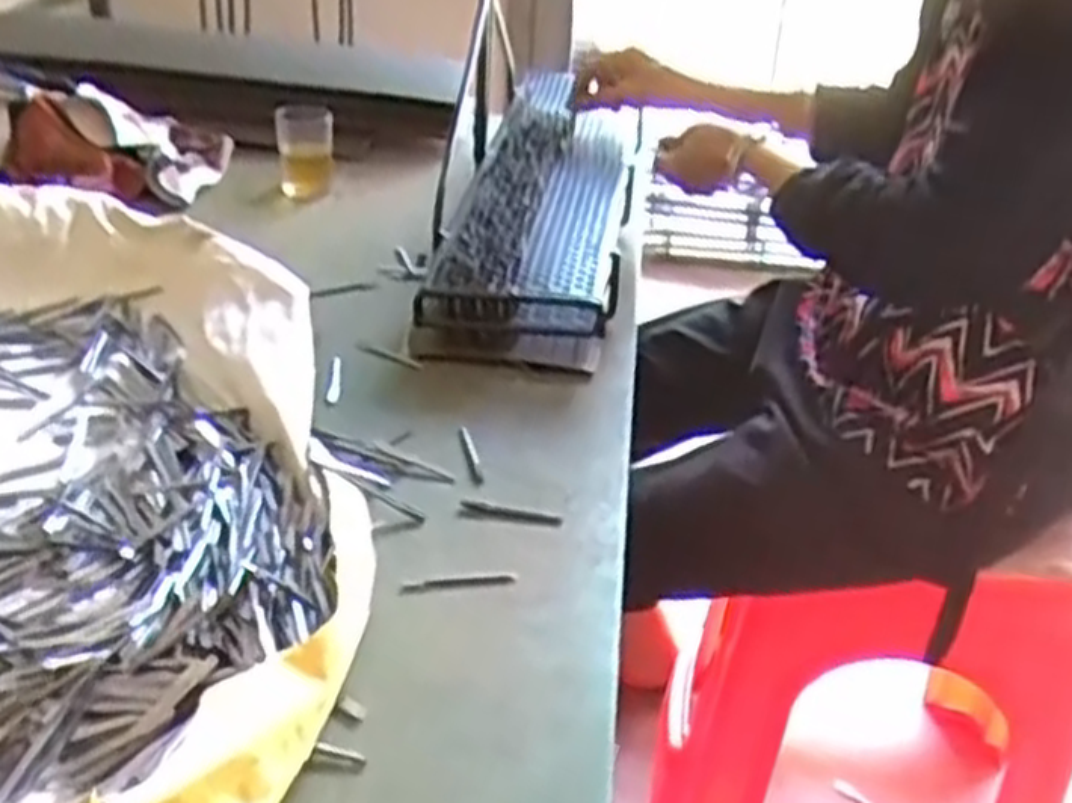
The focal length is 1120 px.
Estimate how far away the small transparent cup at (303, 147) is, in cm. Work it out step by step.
Opposite edges: (304, 104), (303, 200)
Physical size ≈ 10.5 cm
Size in the image = sqrt((304 - 303)^2 + (200 - 104)^2) = 96 px
Distance = focal length * physical size / size in the image = 1120 * 10.5 / 96 = 122.5 cm
